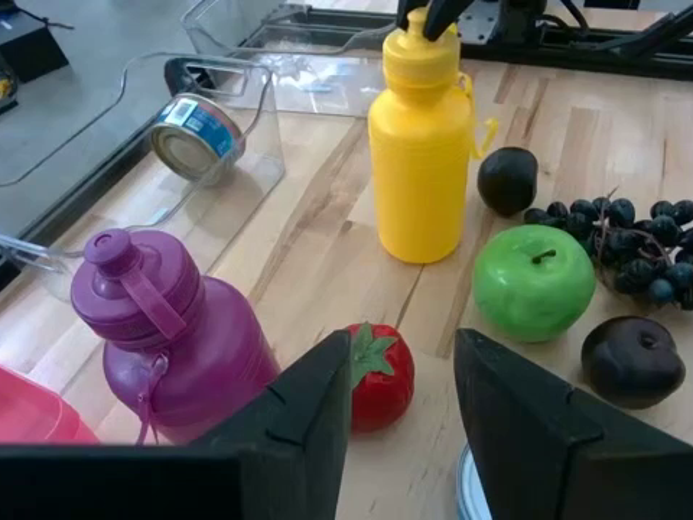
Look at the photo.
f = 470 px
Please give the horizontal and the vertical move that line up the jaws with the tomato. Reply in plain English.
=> To center the tomato on the tool axis, the gripper moves 0.4 centimeters to the left and 10.0 centimeters down.
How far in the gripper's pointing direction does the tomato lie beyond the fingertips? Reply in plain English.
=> Along the gripper's pointing direction, the tomato lies ahead of the fingertips by 13.8 centimeters.
